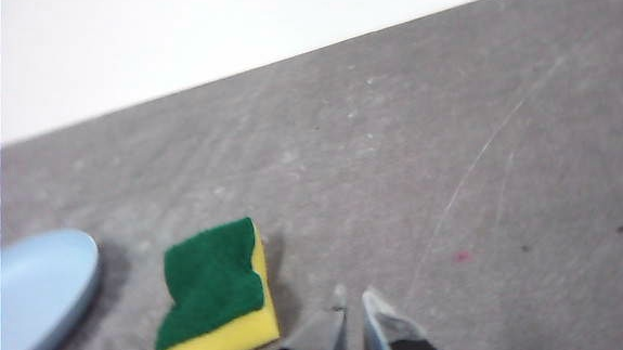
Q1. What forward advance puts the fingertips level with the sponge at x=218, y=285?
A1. about 15.0 cm

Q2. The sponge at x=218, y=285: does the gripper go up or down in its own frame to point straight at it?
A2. down

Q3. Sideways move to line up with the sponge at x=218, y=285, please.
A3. left 8.4 cm

